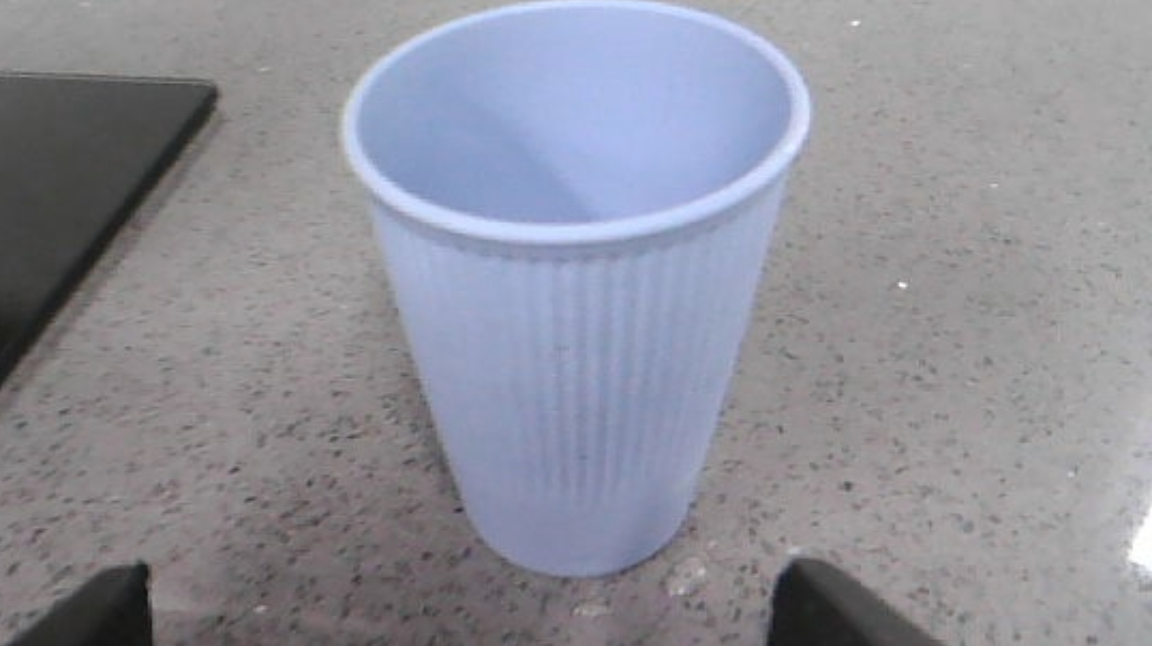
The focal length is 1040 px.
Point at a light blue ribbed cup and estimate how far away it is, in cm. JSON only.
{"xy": [574, 161], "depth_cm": 21.8}
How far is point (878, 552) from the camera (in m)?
0.24
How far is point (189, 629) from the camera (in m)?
0.24
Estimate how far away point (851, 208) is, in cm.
33.9
